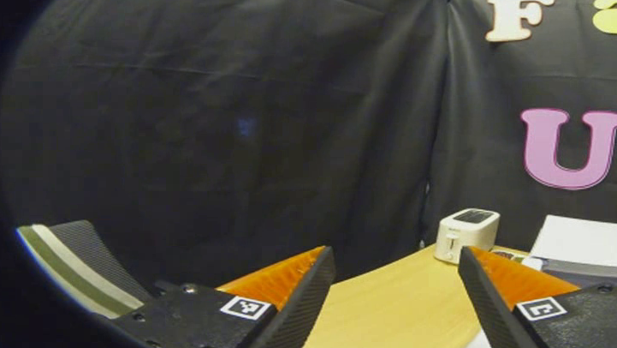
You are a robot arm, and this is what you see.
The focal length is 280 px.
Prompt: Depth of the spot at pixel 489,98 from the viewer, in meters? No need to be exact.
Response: 0.69 meters

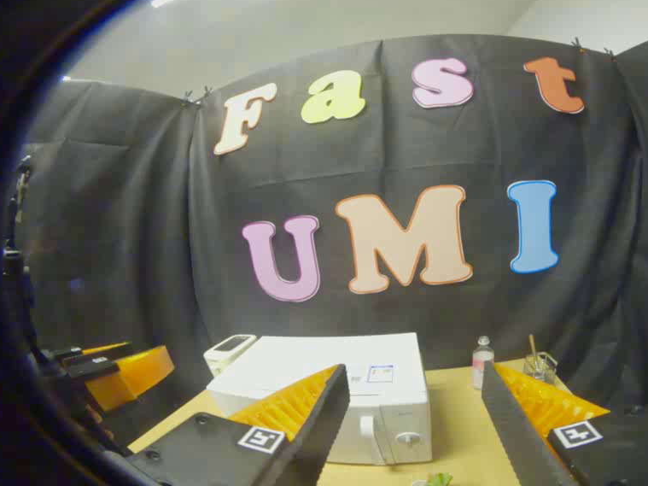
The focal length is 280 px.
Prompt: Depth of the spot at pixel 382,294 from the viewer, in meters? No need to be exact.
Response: 0.76 meters

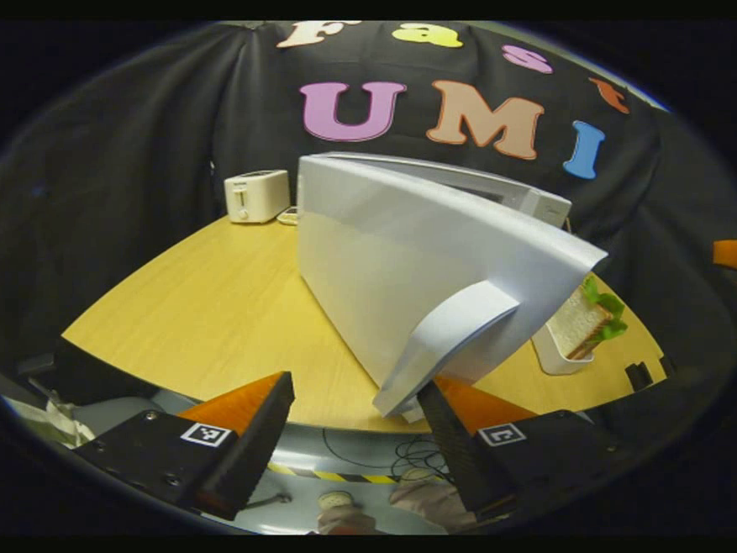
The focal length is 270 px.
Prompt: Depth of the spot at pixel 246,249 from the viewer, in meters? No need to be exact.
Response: 0.51 meters

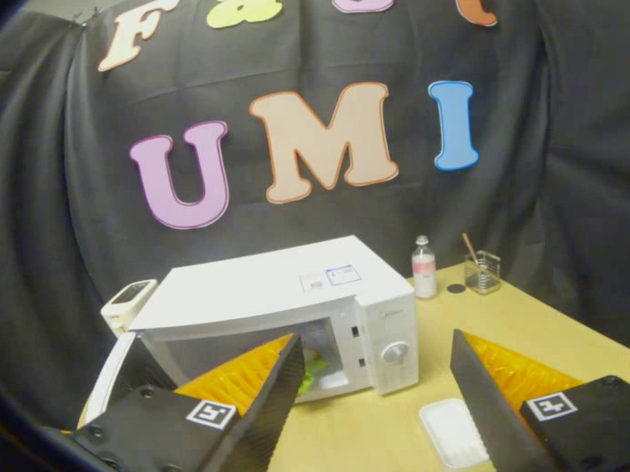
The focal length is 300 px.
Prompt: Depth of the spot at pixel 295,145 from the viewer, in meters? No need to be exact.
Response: 0.69 meters

